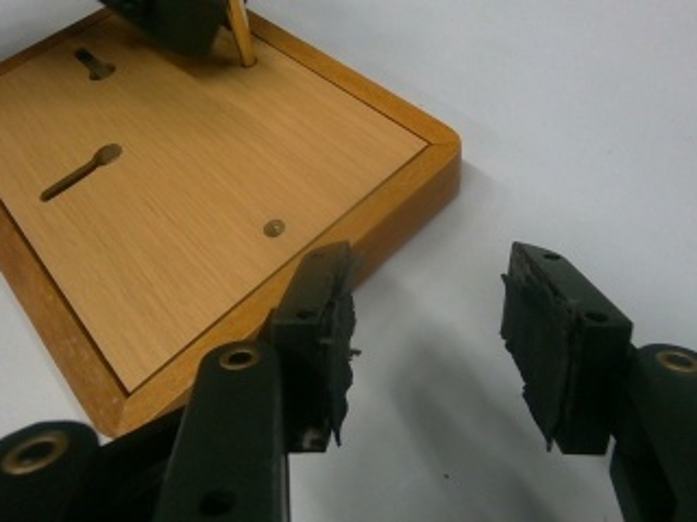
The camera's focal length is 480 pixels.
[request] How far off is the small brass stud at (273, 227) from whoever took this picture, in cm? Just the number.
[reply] 13
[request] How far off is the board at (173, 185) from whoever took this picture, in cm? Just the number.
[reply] 15
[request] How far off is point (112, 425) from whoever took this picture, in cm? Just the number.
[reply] 10
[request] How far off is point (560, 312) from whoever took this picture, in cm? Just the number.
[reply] 7
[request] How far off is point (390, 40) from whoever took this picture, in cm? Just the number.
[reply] 20
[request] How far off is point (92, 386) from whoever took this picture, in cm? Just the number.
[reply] 11
